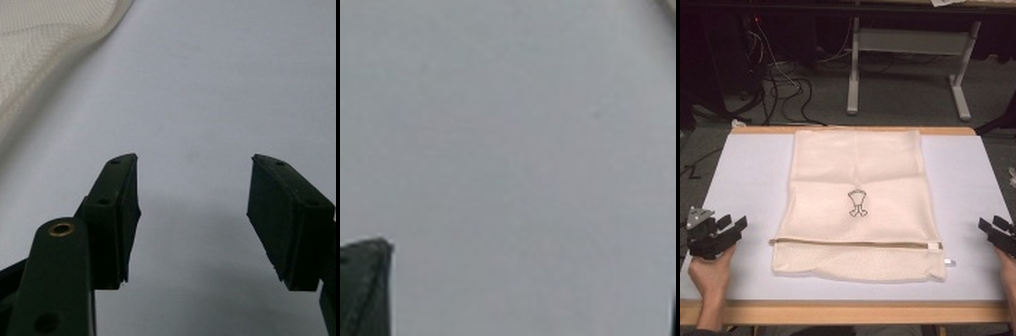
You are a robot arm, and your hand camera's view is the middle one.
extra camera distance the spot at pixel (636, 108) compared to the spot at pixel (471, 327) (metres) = 0.07
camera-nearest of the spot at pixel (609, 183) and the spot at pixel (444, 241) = spot at pixel (444, 241)
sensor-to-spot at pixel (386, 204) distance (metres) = 0.18
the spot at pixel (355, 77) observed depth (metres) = 0.21
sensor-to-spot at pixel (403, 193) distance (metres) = 0.18
